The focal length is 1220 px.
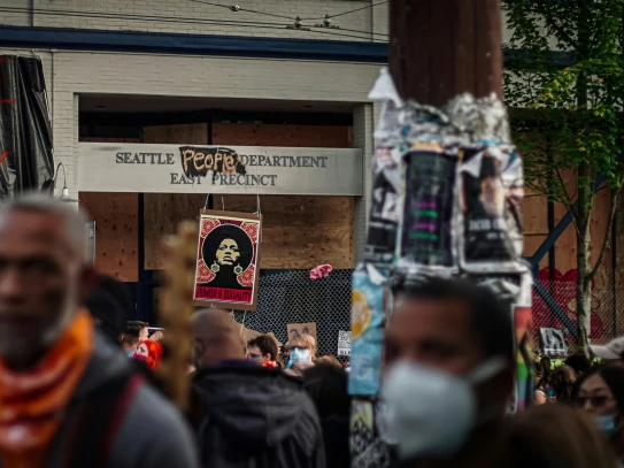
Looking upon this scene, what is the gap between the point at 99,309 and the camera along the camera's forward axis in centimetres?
512

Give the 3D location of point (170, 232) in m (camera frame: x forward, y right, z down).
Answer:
(23.13, -2.70, -0.02)

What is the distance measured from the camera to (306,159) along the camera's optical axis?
21775mm

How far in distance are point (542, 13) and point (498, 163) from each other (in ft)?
50.5

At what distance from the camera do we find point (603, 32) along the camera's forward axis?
62.7 ft

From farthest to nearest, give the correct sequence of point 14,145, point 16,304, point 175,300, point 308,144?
point 308,144
point 14,145
point 175,300
point 16,304

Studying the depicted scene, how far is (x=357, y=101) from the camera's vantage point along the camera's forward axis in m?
21.9

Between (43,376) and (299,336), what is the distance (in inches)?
430

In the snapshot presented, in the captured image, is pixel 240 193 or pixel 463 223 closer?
pixel 463 223

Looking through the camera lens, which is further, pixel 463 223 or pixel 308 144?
pixel 308 144

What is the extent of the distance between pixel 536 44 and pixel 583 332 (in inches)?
189

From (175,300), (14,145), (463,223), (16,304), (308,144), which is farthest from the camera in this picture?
(308,144)

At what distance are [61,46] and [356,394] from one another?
16058 millimetres

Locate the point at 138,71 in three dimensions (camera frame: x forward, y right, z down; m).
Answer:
(20.51, -2.94, -2.76)

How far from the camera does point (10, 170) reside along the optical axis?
19.2 metres

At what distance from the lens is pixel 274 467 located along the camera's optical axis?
6.01m

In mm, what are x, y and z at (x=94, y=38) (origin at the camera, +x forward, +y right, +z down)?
(20075, -3618, -3264)

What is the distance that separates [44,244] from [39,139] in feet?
56.4

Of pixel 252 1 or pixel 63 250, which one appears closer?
pixel 63 250

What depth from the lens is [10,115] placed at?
63.3 feet

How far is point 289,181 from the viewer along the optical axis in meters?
21.6

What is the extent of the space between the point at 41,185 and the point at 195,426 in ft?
46.8

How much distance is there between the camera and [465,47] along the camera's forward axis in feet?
15.8
